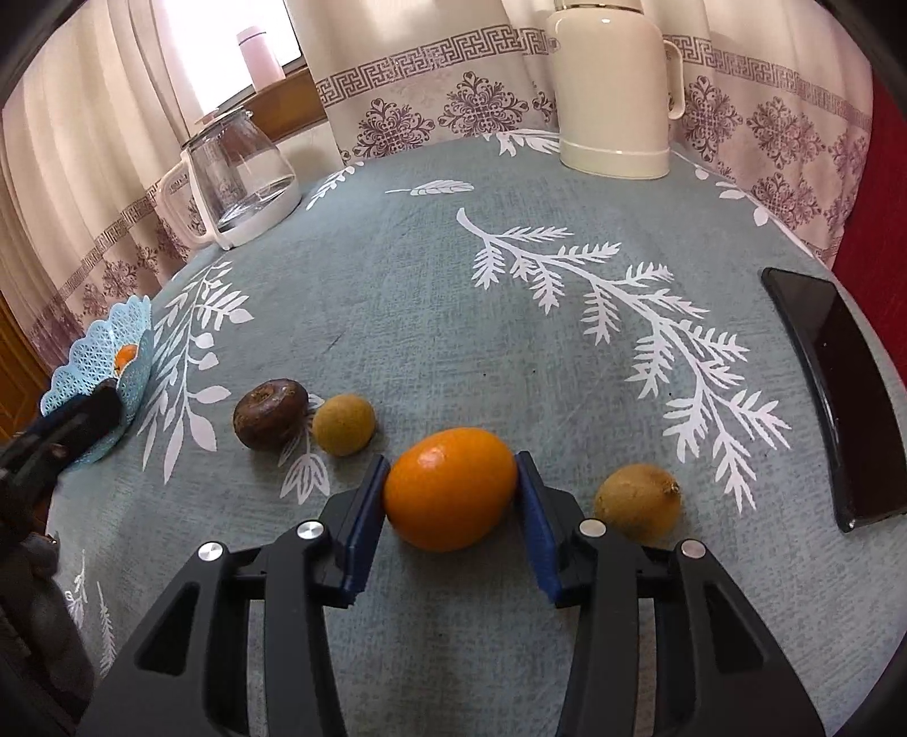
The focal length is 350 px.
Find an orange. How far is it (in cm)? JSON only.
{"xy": [451, 489], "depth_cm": 9.6}
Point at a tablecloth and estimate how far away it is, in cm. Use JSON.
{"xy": [454, 284], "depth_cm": 20.6}
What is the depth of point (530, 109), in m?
0.412
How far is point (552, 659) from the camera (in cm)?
7.8
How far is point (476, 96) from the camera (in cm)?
42.0
